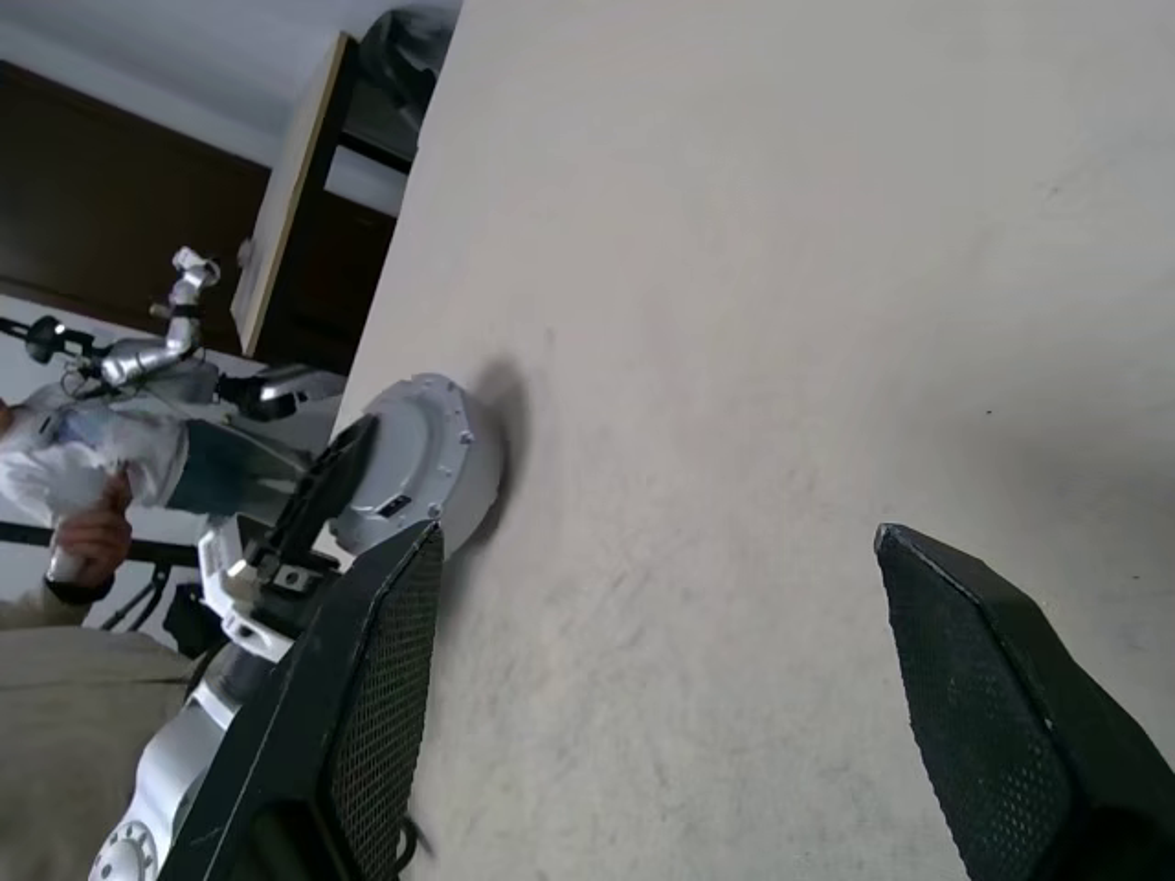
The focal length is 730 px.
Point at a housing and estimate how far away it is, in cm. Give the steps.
Location: (426, 459)
Edge pixels: (372, 457), (496, 498)
Apparent span = √((496 - 372)² + (498 - 457)²) = 131 px
Physical span ≈ 6.0 cm
Depth = focal length · physical span / apparent span = 730 · 6.0 / 131 = 33.4 cm
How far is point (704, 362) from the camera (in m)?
0.25
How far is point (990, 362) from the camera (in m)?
0.17
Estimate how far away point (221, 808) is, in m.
0.06
